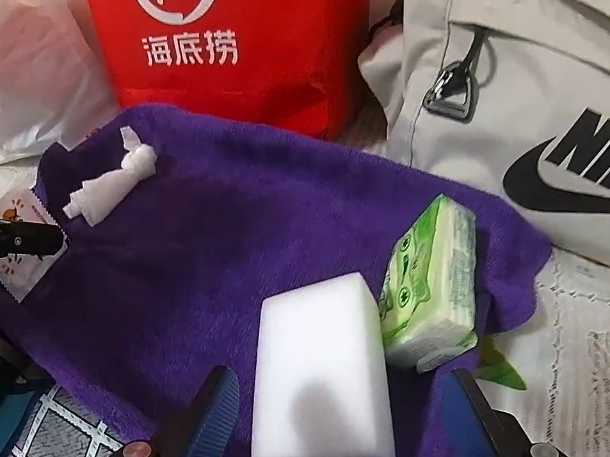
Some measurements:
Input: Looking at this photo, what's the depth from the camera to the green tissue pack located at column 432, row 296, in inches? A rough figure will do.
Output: ~6 inches
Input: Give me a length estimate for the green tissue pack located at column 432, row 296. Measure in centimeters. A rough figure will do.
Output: ~8 centimeters
